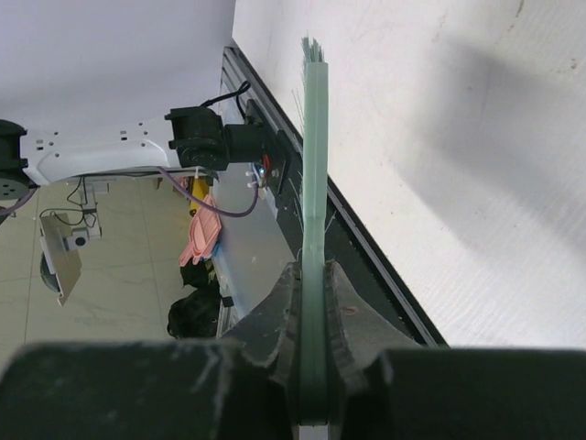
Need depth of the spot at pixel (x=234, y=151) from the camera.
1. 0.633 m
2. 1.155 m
1.
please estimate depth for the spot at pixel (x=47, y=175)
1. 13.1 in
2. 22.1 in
2.
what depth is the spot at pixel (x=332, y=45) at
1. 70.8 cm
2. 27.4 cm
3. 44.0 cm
3.
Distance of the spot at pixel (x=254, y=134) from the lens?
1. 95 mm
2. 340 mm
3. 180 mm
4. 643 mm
4.
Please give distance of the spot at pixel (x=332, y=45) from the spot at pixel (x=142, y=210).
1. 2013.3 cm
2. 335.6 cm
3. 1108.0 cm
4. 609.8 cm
2.
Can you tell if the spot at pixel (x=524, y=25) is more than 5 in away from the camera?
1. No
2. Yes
2.
